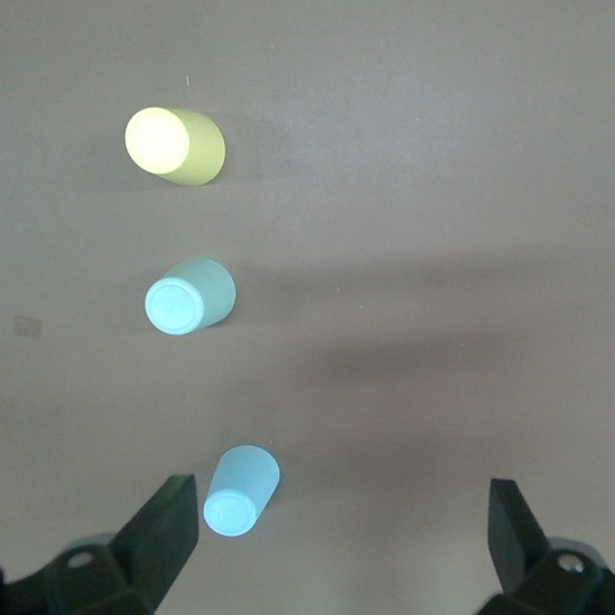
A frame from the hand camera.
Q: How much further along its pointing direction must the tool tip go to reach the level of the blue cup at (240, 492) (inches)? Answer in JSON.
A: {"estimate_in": 13.5}
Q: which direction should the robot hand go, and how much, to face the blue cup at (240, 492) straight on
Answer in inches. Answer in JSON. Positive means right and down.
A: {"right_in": -5.3, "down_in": 6.9}
